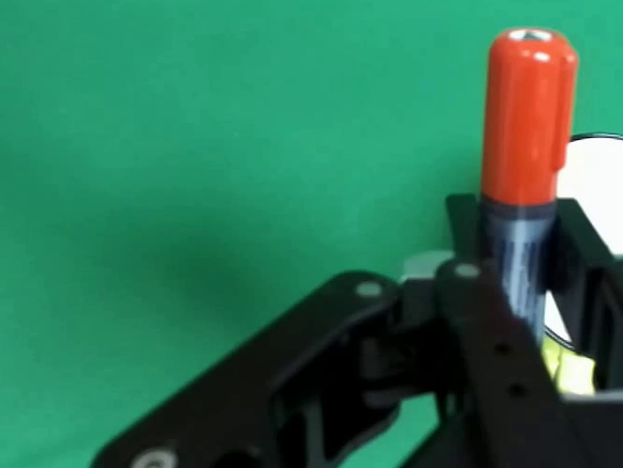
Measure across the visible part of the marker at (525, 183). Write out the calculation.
Actual size ≈ 1.6 cm
Endpoints: (481, 179), (555, 186)
Size in pixels = √((555 - 481)² + (186 - 179)²) = 74 px
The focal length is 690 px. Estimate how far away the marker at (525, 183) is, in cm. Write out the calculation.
Distance from the camera = focal length · actual size / size in pixels = 690 · 1.6 / 74 = 14.9 cm
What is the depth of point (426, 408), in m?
0.333
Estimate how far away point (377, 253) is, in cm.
35.0
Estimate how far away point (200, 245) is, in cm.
33.9
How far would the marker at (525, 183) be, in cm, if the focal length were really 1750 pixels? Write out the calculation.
Distance from the camera = focal length · actual size / size in pixels = 1750 · 1.6 / 74 = 37.8 cm
